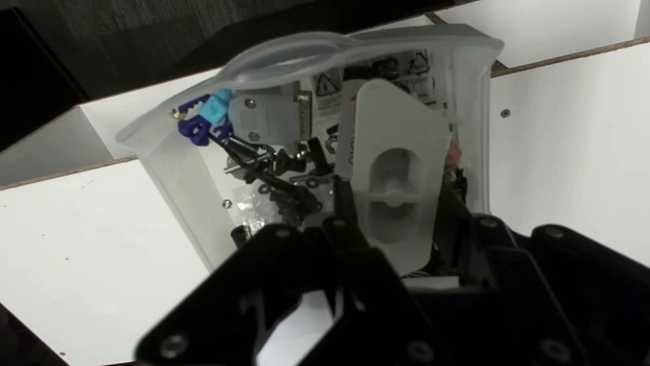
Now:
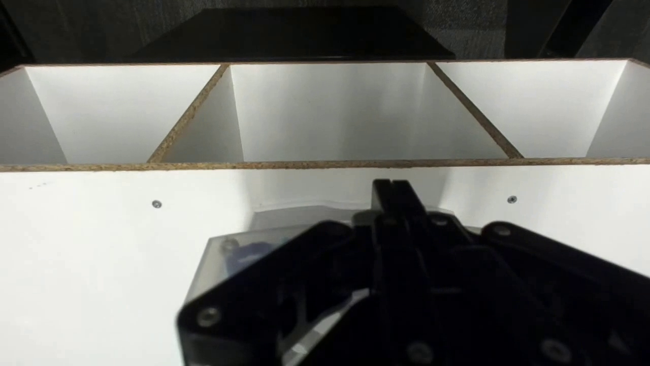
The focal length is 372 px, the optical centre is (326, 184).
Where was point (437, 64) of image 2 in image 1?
[436, 13]
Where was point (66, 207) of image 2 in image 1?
[113, 198]
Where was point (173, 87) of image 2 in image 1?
hidden
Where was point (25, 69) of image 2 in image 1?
[80, 107]
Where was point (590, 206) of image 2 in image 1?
[593, 103]
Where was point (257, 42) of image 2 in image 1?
[268, 40]
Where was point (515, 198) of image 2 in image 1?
[507, 111]
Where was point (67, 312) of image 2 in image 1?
[136, 295]
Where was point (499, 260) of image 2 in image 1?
on the gripper
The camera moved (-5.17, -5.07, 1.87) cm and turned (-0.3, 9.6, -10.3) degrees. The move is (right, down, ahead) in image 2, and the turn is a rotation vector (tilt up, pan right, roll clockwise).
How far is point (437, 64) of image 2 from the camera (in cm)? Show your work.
Same point in image 1: (436, 13)
Lens distortion: small
Corrected for the turn = (436, 13) rotated by (0.3, -9.6, 10.3) degrees = (399, 34)
Shift in x = 399 - 437 = -38 px
Pixels from centre = 399 - 326 = 73 px
Depth = (focal length * move right - pixels from centre * move ahead) / shift = (372 * (-5.17) - 73 * 1.87) / (-38) = (-1923.24 - 136.51) / (-38) = -2059.75 / (-38) = 54.2 cm
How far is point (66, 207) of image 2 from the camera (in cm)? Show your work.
Same point in image 1: (113, 198)
Lens distortion: small
Corrected for the turn = (113, 198) rotated by (0.3, -9.6, 10.3) degrees = (22, 149)
Shift in y = 149 - 207 = -58 px
Pixels from centre = 149 - 184 = -35 px
Depth = (focal length * move down - pixels from centre * move ahead) / shift = (372 * (-5.07) - (-35) * 1.87) / (-58) = (-1886.04 - (-65.45)) / (-58) = -1820.59 / (-58) = 31.4 cm
